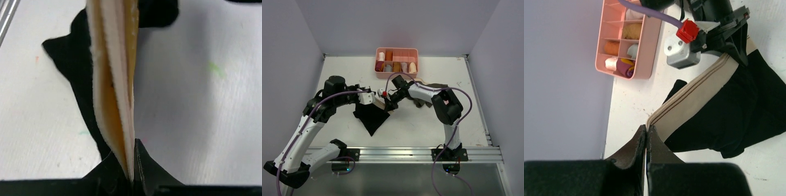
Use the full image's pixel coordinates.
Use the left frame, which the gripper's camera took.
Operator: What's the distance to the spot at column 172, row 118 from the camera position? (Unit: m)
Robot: Close to 0.201 m.
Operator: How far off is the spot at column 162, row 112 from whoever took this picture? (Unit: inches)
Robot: Somewhere near 8.0 in.
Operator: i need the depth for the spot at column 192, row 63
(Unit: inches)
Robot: Estimated at 8.3 in.
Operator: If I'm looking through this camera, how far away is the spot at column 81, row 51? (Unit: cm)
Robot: Approximately 23.5 cm.
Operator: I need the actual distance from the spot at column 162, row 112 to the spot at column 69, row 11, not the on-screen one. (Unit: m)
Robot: Roughly 0.161 m.
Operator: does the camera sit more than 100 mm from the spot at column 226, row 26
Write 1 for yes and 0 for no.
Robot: 1
